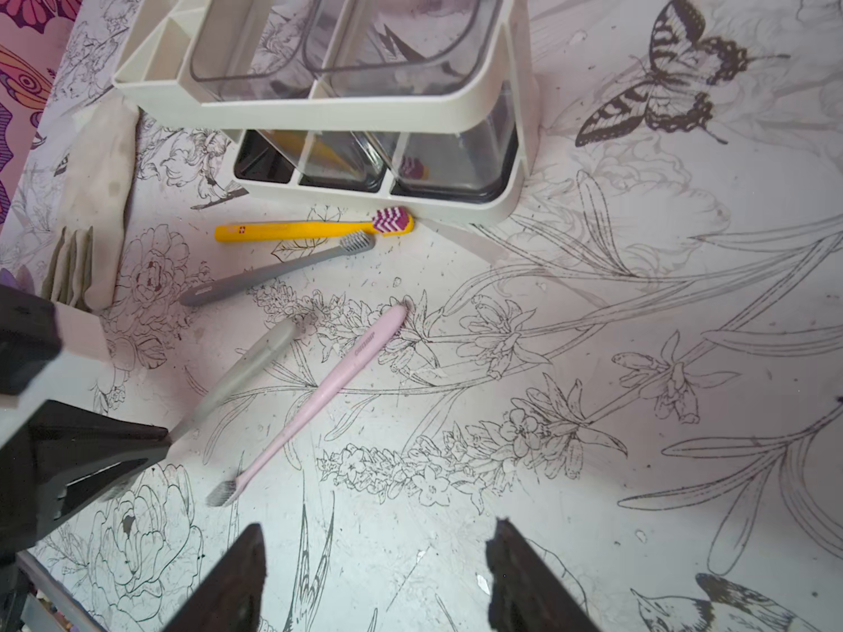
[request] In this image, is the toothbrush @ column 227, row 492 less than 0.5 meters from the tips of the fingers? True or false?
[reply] true
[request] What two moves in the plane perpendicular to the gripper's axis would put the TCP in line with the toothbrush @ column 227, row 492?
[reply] 0.109 meters left, 0.130 meters down
